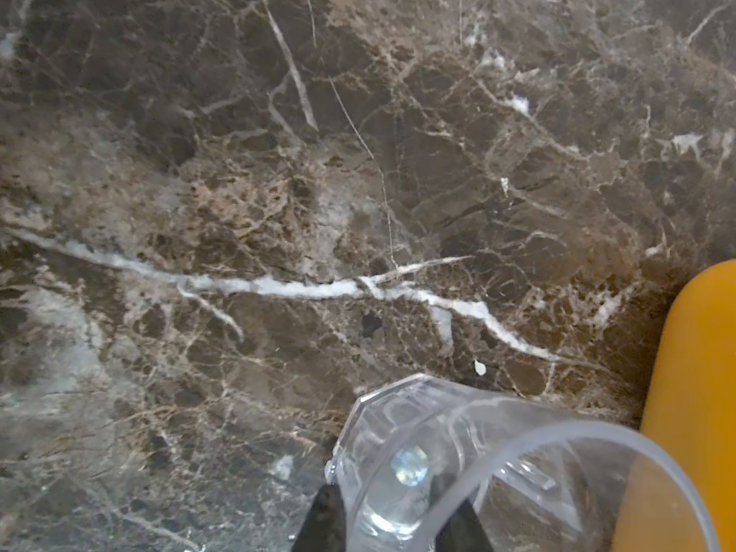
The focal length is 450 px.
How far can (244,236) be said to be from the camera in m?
0.158

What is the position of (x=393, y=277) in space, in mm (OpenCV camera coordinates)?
(10, 0, 172)

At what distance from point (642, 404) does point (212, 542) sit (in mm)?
188

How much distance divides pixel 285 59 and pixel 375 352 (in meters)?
0.106

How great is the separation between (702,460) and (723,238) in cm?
11.9

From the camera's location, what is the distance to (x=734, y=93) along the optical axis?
22.0 cm

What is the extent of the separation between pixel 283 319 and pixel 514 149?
11.6 cm

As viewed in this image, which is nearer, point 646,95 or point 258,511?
point 258,511

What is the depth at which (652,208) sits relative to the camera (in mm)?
205

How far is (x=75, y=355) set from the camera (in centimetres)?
14.5

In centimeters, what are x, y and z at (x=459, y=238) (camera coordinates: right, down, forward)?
(3.7, -1.4, 17.9)

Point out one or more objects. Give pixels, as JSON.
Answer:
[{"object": "clear cup", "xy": [551, 480]}]

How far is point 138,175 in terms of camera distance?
0.149 meters

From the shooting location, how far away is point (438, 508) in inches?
3.83

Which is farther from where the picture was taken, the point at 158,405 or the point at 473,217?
the point at 473,217

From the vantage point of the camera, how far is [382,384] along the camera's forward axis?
0.561ft

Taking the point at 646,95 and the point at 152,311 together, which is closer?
the point at 152,311

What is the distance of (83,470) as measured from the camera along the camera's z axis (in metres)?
0.146
